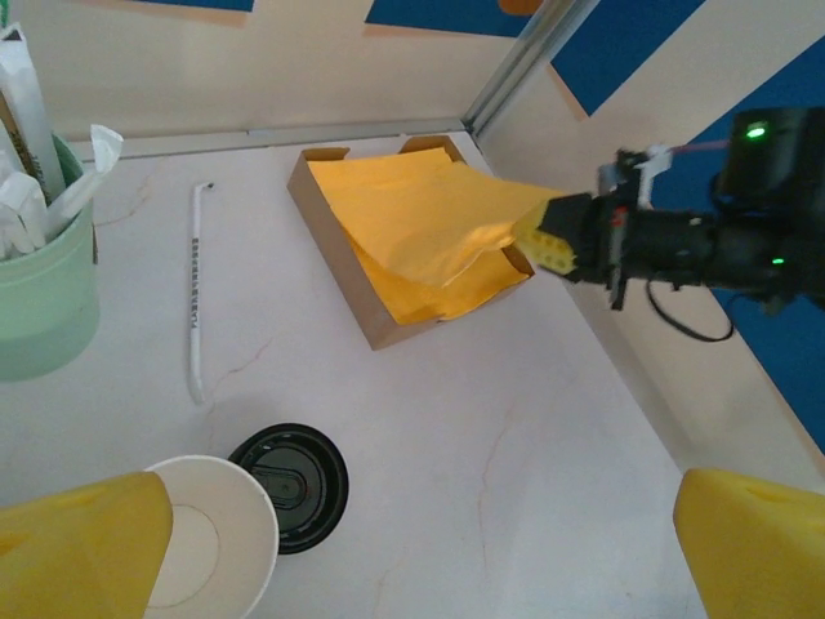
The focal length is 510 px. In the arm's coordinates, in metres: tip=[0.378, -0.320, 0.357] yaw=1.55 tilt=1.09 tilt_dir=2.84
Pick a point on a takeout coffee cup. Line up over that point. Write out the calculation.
Takeout coffee cup: at (213, 542)
Going straight down, the gripper lands at: (197, 593)
Gap right in the image ≈ 0.003 m
Gap up in the image ≈ 0.031 m
Image right, in the arm's axes = (cos(yaw), sin(yaw)) = (cos(1.55), sin(1.55)) = (0.021, 1.000)
Image up, in the arm's axes = (-sin(yaw), cos(yaw)) = (-1.000, 0.021)
Move = gap right * image right + gap up * image up = 0.003 * (0.021, 1.000) + 0.031 * (-1.000, 0.021) = (-0.031, 0.004) m
Target = tip + move = (0.378, -0.320) + (-0.031, 0.004) = (0.347, -0.316) m
Distance to move = sqrt((-0.031)^2 + 0.004^2) = 0.031 m
Lined up before moving (within 0.02 m)? 0.031 >= 0.02, so no
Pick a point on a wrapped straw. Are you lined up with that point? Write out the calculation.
Wrapped straw: at (196, 297)
Going straight down, the gripper lands at: (197, 593)
Gap right in the image ≈ -0.048 m
Gap up in the image ≈ 0.224 m
Image right, in the arm's axes = (cos(yaw), sin(yaw)) = (cos(1.55), sin(1.55)) = (0.021, 1.000)
Image up, in the arm's axes = (-sin(yaw), cos(yaw)) = (-1.000, 0.021)
Move = gap right * image right + gap up * image up = -0.048 * (0.021, 1.000) + 0.224 * (-1.000, 0.021) = (-0.225, -0.043) m
Target = tip + move = (0.378, -0.320) + (-0.225, -0.043) = (0.153, -0.363) m
Distance to move = sqrt((-0.225)^2 + (-0.043)^2) = 0.229 m
Lined up (within 0.02 m)? 0.229 >= 0.02, so no
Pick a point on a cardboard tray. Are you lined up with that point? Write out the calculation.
Cardboard tray: at (338, 252)
Going straight down, the gripper lands at: (197, 593)
Gap right in the image ≈ 0.066 m
Gap up in the image ≈ 0.295 m
Image right, in the arm's axes = (cos(yaw), sin(yaw)) = (cos(1.55), sin(1.55)) = (0.021, 1.000)
Image up, in the arm's axes = (-sin(yaw), cos(yaw)) = (-1.000, 0.021)
Move = gap right * image right + gap up * image up = 0.066 * (0.021, 1.000) + 0.295 * (-1.000, 0.021) = (-0.294, 0.072) m
Target = tip + move = (0.378, -0.320) + (-0.294, 0.072) = (0.084, -0.248) m
Distance to move = sqrt((-0.294)^2 + 0.072^2) = 0.303 m
Lined up (within 0.02 m)? 0.303 >= 0.02, so no
